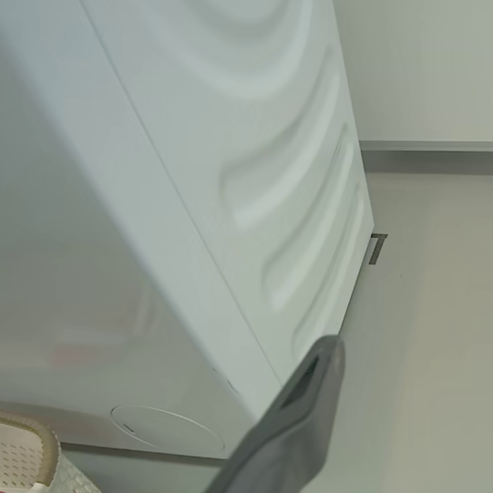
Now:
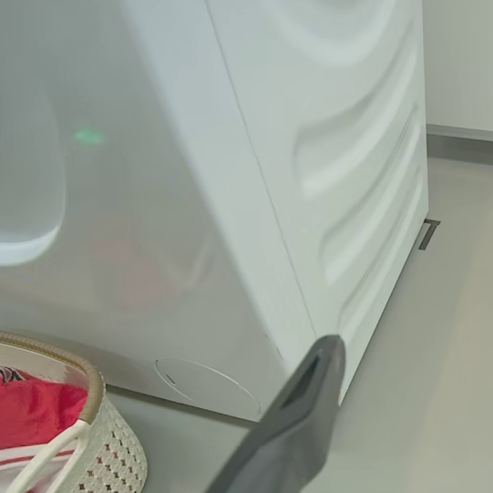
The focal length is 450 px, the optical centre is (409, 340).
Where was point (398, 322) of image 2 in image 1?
[356, 338]
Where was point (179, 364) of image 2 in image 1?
[134, 412]
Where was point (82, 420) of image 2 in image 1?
[39, 482]
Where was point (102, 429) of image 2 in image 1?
[62, 489]
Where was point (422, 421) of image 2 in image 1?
[390, 433]
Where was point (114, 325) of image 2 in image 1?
[62, 382]
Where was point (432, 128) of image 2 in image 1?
[366, 145]
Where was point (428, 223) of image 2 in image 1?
[376, 238]
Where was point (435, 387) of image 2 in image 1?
[399, 398]
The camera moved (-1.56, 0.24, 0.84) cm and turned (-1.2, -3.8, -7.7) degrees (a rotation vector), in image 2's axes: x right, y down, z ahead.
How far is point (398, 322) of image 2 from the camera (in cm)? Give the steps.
In image 1: (356, 338)
Lens distortion: small
Corrected for the turn = (356, 338) rotated by (1.2, 3.8, 7.7) degrees = (387, 324)
Parallax in x = 387 − 398 = -11 px
Pixels from centre = 387 − 409 = -22 px
Depth = (focal length × move right − pixels from centre × move ahead) ÷ parallax = (450 × (-1.56) − (-22) × 0.84) ÷ (-11) = (-702 − (-18.48)) ÷ (-11) = -683.52 ÷ (-11) = 62.1 cm
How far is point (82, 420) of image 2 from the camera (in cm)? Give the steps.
In image 1: (39, 482)
Lens distortion: too large to triangulate
Depth ≈ 35.7 cm
